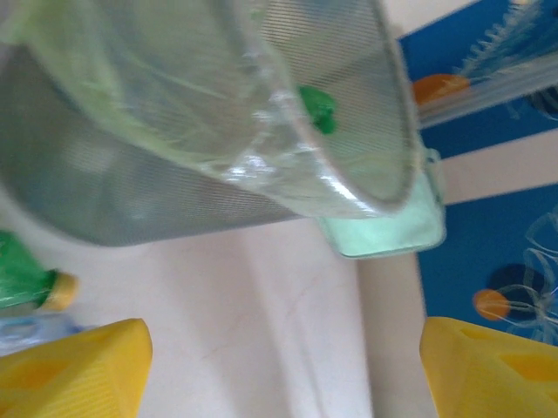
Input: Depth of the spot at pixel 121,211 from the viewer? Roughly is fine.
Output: About 24 cm.
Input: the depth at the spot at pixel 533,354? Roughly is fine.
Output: Depth: 7 cm.
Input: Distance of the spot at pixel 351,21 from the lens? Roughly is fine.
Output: Close to 32 cm.
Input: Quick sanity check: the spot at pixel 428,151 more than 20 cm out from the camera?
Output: Yes
